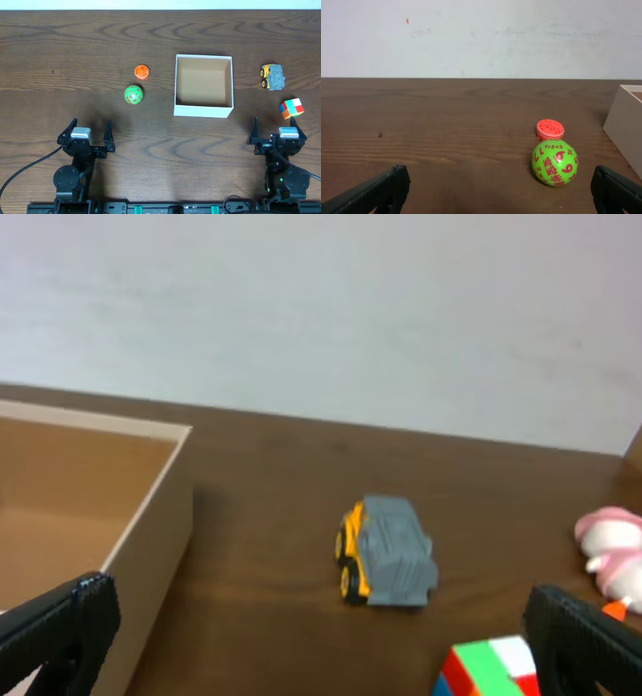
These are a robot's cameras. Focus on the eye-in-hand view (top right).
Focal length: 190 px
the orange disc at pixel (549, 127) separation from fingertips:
0.291 m.
